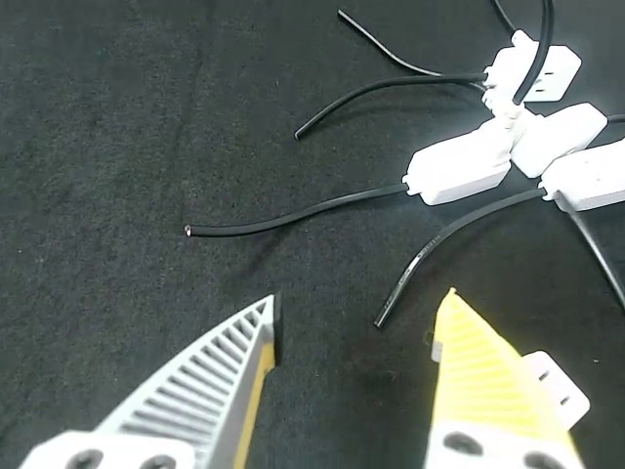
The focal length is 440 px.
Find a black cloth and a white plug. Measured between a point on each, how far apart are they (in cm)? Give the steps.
Black cloth: pixel (150, 112), depth ~ 26.4 cm
White plug: pixel (589, 176), depth ~ 23.5 cm
Gap across the image ~ 24.5 cm
Depth gap = 26.4 - 23.5 = 2.9 cm
Straight-line distance = sqrt(gap across the image**2 + depth gap**2) = sqrt(24.5**2 + 2.9**2) = 24.7 cm
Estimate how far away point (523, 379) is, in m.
0.09
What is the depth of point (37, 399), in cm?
18.9
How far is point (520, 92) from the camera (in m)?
0.20
